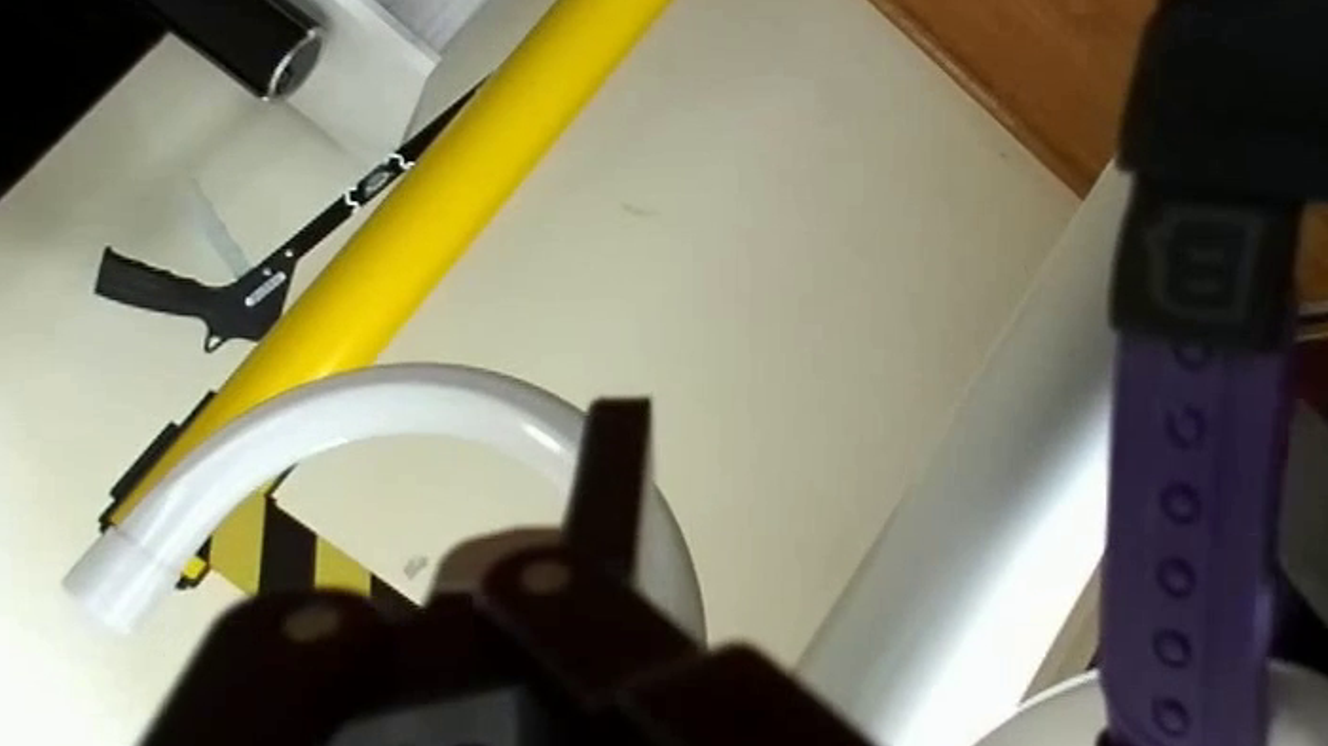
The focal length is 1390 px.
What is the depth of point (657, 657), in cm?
10.2
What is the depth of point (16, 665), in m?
1.333
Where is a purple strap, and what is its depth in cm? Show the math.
Pixel: (1205, 397)
Edges: (1106, 547), (1274, 558)
Apparent size = sqrt((1274 - 1106)**2 + (558 - 547)**2) = 168 px
True size ~ 1.9 cm
Distance from the camera = focal length * true size / apparent size = 1390 * 1.9 / 168 = 15.7 cm
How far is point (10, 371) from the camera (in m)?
1.365
